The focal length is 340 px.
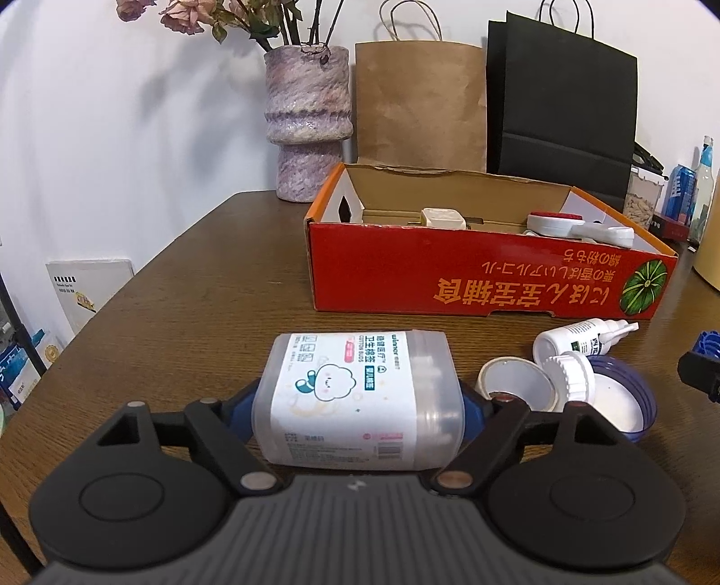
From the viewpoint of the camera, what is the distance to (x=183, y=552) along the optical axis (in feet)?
0.12

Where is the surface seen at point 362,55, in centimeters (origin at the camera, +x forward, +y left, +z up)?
(42.5, -0.7, 38.4)

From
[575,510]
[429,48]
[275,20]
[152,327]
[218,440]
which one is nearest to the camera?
[575,510]

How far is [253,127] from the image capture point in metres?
0.53

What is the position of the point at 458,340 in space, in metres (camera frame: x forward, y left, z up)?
(0.221, -0.068, -0.027)

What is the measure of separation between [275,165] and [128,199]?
14.77 inches

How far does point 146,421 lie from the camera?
0.08 meters

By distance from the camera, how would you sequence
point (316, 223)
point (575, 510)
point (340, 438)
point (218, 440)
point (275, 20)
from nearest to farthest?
point (575, 510) < point (218, 440) < point (340, 438) < point (316, 223) < point (275, 20)

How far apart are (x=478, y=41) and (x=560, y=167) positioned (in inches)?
10.06

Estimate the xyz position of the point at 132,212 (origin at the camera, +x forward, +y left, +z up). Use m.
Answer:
(0.625, 0.516, 0.202)

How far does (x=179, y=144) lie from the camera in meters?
0.54

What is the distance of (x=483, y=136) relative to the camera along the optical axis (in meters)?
0.44

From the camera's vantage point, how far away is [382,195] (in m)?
0.41

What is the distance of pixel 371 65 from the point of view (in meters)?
0.43

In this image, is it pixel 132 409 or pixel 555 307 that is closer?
pixel 132 409

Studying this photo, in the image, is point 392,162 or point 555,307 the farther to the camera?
point 392,162

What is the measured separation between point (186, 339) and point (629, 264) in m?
0.35

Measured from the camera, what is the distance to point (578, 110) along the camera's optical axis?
0.36m

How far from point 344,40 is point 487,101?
0.836 ft

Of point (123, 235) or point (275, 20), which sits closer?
point (275, 20)

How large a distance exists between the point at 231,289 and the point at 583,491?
11.06 inches

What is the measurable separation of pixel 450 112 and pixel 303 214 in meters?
0.27

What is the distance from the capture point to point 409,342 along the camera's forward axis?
5.72 inches
